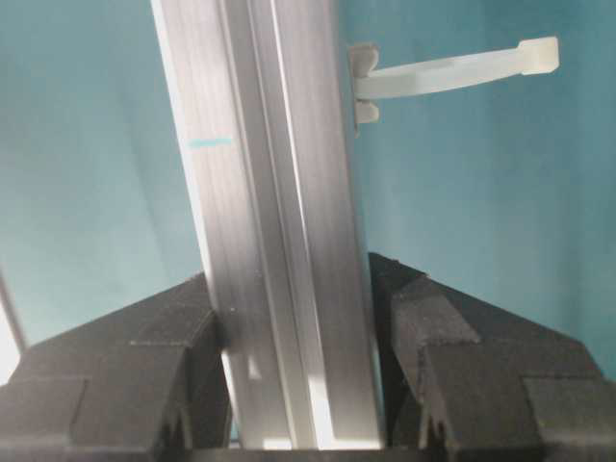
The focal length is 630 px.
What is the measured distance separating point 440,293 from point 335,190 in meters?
0.029

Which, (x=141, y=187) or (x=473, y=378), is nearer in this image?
(x=473, y=378)

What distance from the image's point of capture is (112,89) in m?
0.437

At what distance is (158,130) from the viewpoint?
1.457ft

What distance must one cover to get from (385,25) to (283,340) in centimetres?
33.0

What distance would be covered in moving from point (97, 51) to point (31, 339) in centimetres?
24.5

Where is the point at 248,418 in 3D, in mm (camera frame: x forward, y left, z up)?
(120, 11, -34)

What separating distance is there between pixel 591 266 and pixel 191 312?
1.327 feet

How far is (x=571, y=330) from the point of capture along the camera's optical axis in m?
0.464

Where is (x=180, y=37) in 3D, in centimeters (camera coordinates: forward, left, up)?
(9.9, 2.0, 3.2)

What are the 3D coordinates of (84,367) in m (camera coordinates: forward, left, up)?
(0.084, 0.029, -0.017)

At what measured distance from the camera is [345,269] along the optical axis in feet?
0.358

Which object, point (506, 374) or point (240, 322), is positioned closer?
point (506, 374)

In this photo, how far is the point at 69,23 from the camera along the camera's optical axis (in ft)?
1.386

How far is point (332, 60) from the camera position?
100mm

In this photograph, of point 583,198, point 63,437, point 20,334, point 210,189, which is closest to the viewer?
point 63,437

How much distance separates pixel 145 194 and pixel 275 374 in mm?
369

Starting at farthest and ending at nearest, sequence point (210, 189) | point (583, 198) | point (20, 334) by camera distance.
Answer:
1. point (20, 334)
2. point (583, 198)
3. point (210, 189)

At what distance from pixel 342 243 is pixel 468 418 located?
0.128 ft

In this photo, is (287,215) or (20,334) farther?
(20,334)

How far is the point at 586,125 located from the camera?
410 mm

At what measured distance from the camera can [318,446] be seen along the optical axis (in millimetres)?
121

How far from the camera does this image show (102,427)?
7.8 centimetres
